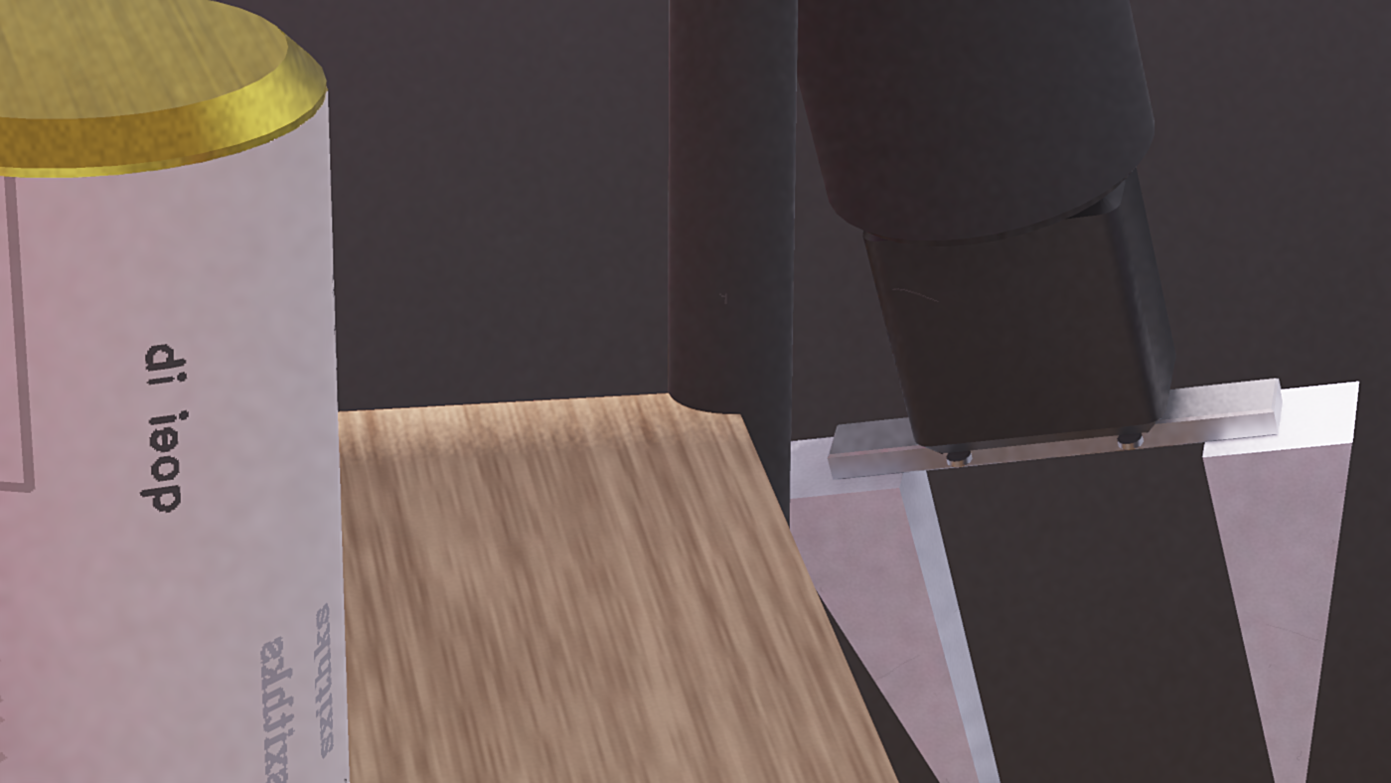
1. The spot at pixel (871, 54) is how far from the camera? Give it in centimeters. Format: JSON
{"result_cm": 72.0}
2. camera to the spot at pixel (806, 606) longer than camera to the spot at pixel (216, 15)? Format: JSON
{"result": true}
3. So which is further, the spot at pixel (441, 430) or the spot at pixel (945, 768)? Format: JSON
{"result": "spot at pixel (945, 768)"}
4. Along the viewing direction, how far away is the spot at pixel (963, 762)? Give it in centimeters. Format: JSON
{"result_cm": 82.8}
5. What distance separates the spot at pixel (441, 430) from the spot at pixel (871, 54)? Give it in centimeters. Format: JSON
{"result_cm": 10.8}
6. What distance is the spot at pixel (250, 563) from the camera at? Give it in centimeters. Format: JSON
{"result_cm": 43.8}
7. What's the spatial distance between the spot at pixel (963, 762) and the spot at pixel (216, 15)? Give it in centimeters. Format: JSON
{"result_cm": 41.3}
